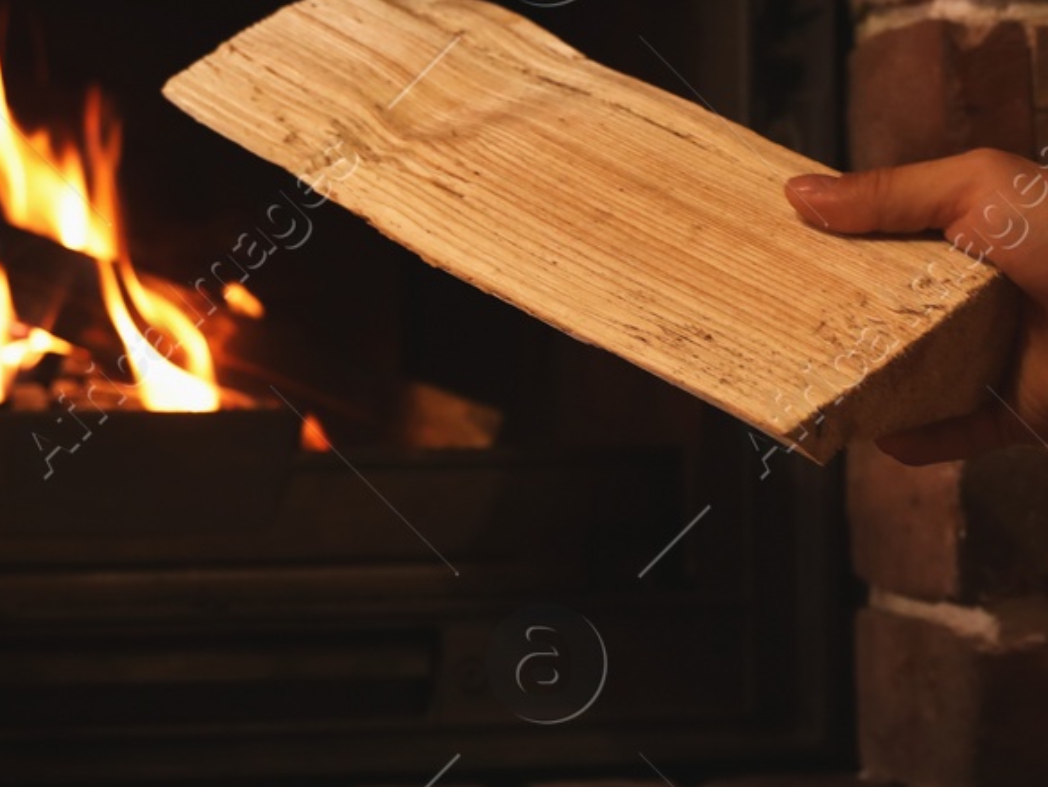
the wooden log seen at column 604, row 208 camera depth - 96 centimetres
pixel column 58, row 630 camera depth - 119 centimetres
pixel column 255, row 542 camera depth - 120 centimetres
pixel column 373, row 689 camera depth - 121 centimetres
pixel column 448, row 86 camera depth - 100 centimetres
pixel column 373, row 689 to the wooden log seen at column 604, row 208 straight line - 31 centimetres
